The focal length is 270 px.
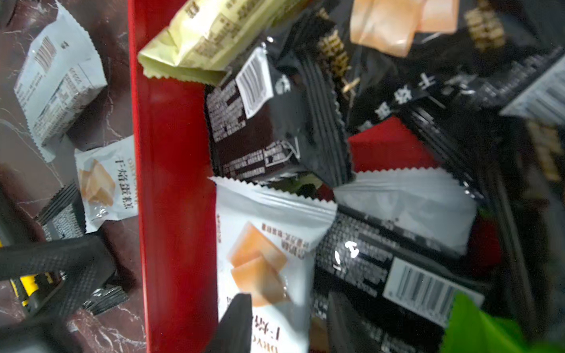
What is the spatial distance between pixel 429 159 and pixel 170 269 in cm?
11.4

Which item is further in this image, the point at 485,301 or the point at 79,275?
the point at 79,275

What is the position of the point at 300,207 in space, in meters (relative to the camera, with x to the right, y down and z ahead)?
(0.007, 0.010, 0.100)

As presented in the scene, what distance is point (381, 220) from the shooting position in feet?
0.335

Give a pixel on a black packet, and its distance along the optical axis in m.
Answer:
[62,218], 0.196 m

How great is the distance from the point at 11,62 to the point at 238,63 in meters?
0.237

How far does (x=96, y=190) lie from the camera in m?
0.172

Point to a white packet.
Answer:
[57, 76]

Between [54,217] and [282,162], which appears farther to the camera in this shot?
[54,217]

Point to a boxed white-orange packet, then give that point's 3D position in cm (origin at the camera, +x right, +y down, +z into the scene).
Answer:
(264, 241), at (-0.7, 2.2, 10.3)

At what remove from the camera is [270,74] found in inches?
3.01

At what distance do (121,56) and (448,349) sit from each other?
0.696ft

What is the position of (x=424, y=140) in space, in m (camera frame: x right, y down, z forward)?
(0.052, -0.013, 0.096)

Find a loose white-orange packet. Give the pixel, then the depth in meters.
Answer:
(106, 184), 0.169 meters

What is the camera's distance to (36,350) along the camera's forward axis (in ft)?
0.224

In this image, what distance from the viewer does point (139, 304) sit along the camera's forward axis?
0.666ft

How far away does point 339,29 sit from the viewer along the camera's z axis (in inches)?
3.22

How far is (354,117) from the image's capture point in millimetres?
90

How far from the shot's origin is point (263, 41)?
0.259ft

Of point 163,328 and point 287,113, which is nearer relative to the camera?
point 287,113

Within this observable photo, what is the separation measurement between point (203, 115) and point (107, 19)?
0.363 feet
